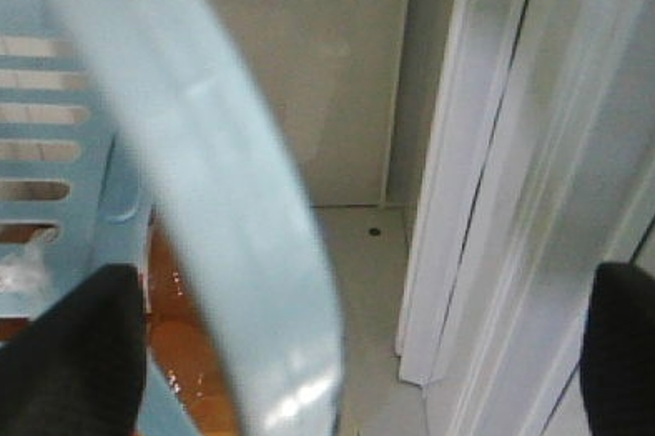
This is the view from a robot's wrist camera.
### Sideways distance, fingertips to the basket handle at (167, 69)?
2.1 cm to the left

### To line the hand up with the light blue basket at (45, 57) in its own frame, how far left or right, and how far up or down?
12.5 cm to the left and 2.6 cm down

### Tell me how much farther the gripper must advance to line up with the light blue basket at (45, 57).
21.3 cm

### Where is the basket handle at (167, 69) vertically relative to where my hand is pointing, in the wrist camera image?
4.7 cm up

